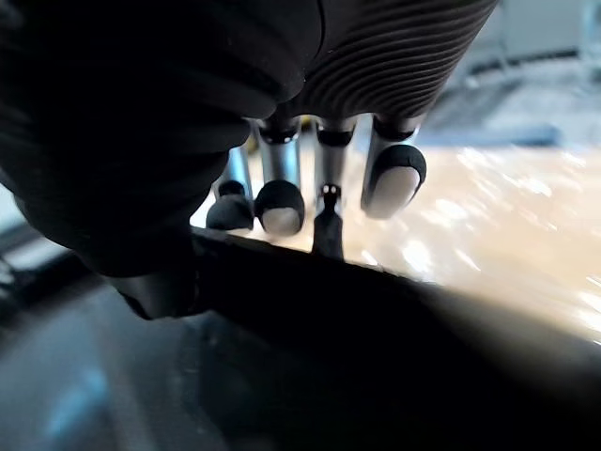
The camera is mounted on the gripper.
Looking through the camera, the surface at column 153, row 338 is about 158 millimetres away.
In the real scene, the surface at column 153, row 338 and the surface at column 255, row 352 are separated by 82 millimetres, point to point.
The 3D distance between the surface at column 202, row 215 and the surface at column 402, row 186 comes to 86 millimetres.
